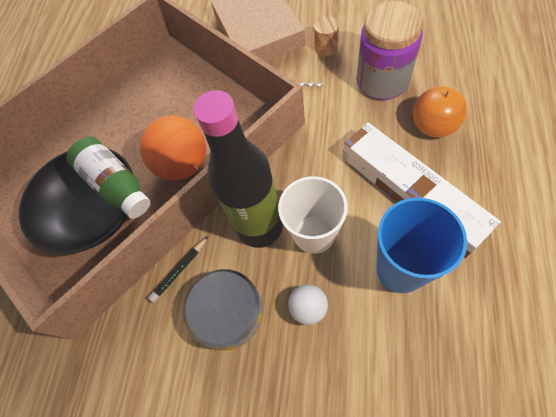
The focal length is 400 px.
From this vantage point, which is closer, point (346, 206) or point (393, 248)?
point (346, 206)

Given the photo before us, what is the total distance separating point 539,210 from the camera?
0.470m

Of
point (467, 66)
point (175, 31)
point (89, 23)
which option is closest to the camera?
point (467, 66)

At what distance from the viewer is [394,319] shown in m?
0.436

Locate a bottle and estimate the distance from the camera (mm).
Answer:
(238, 172), 342 mm

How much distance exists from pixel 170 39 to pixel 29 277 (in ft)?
1.380

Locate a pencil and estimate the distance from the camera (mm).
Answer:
(175,272), 475 mm

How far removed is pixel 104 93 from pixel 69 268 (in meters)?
0.282

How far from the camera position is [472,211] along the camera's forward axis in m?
0.440

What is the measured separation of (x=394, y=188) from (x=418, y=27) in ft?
0.632

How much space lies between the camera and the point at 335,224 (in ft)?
1.509

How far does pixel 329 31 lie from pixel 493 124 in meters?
0.259

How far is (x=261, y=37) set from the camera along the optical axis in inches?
23.39

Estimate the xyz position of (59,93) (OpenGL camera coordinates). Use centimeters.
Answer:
(-32.0, 16.8, -57.9)

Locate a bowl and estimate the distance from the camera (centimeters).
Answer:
(66, 210), 53.0 centimeters

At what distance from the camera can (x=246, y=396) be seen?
0.419 metres

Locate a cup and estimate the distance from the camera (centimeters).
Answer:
(418,244), 44.0 centimeters

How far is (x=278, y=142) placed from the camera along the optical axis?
0.534 metres

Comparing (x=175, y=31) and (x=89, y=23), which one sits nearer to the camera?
(x=175, y=31)

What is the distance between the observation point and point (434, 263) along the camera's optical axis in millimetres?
416

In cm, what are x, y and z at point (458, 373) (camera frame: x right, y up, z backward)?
(18.5, -16.9, -40.7)
